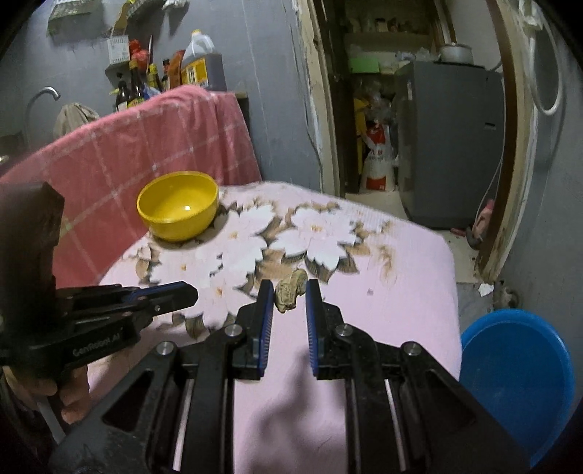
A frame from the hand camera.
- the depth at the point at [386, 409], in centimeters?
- 4.1 cm.
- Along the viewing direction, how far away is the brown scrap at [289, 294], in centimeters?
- 11.8 cm.
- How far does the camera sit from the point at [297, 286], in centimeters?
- 12.2 cm.
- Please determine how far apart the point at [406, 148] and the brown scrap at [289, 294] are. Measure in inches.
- 49.1 in.
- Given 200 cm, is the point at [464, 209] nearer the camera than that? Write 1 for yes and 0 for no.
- 1
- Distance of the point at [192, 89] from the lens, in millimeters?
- 426 mm.
